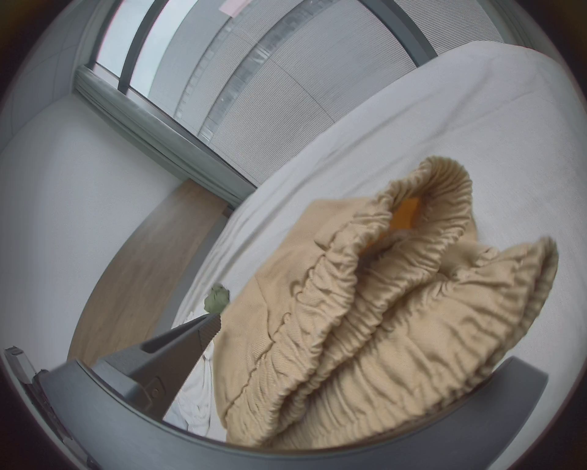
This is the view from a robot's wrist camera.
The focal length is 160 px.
Operator: Which is closest to the camera between the surface at (160, 315) and the surface at (214, 306)?
Robot: The surface at (214, 306)
Operator: Checking: how far is the surface at (198, 124) from my camera right now? A rough figure will do.
Robot: Roughly 878 mm
Operator: How far is the surface at (356, 128) from me, looking through this camera? A rough figure will do.
Robot: Roughly 380 mm
Operator: The surface at (232, 160) — depth? A rough figure will do.
Robot: Roughly 1059 mm
